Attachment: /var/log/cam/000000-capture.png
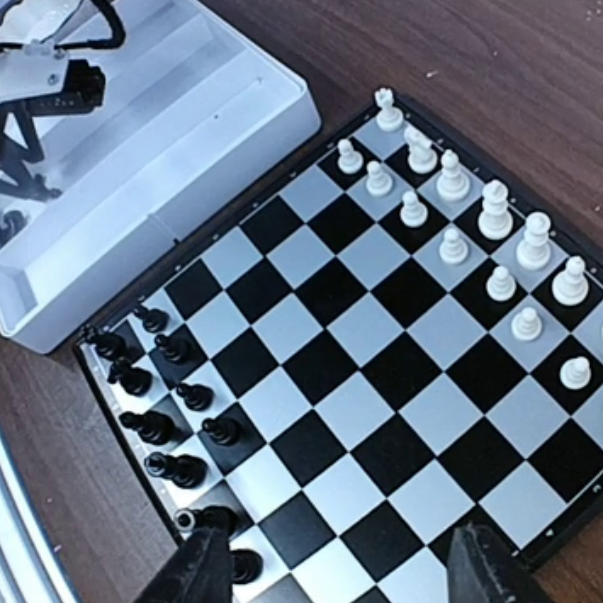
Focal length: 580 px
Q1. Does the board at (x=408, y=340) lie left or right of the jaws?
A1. right

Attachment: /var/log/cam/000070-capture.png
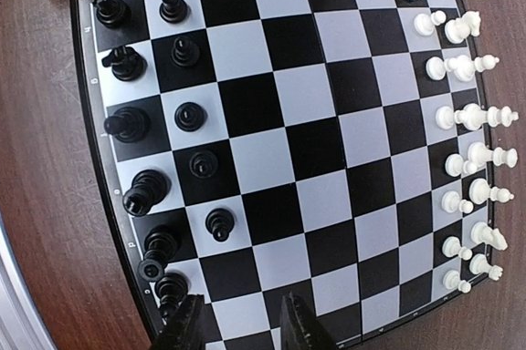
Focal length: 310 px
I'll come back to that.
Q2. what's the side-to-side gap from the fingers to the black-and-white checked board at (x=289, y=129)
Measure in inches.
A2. right 1.0

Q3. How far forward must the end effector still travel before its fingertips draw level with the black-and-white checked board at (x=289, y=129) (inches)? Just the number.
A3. 3.8

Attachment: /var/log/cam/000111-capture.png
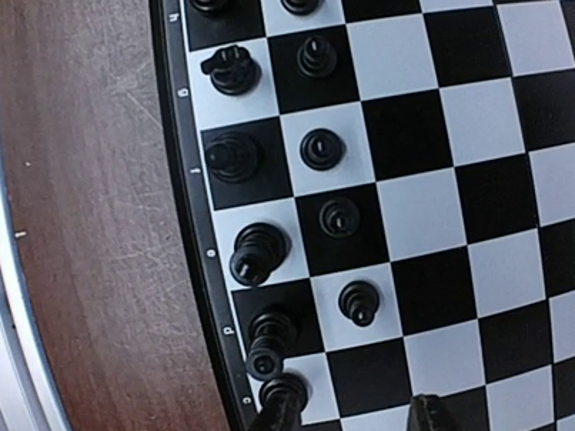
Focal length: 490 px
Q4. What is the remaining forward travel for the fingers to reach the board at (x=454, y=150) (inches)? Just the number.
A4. 4.4

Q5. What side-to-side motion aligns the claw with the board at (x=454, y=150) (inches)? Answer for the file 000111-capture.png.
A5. right 1.6

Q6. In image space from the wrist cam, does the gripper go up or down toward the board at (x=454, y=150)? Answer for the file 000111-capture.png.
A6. up

